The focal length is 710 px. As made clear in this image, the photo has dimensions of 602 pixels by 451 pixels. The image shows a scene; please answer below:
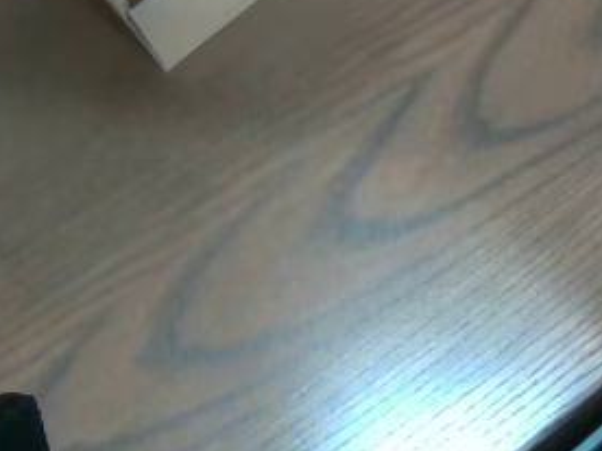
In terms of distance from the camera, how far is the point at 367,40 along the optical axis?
0.394 meters

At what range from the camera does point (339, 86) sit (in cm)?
39.2

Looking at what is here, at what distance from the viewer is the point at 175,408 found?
0.384 meters

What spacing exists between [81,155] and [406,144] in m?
0.176

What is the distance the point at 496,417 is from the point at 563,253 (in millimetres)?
97

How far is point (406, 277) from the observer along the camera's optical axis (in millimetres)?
387

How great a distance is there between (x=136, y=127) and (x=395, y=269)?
0.527ft

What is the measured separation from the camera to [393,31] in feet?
1.292

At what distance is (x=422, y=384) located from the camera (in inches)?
15.10

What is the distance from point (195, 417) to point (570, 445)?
0.203 metres

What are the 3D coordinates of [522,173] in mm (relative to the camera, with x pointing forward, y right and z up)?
(389, 125, 29)

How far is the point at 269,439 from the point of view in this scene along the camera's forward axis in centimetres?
38.3

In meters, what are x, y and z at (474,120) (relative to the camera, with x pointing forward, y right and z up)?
(0.391, 0.098, 0.059)

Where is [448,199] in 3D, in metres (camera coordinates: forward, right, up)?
(0.389, 0.082, 0.015)

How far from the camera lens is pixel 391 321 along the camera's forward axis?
0.386 meters

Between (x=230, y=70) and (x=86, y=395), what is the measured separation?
18.8cm

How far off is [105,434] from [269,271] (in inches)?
4.68

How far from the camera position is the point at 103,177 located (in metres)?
0.391
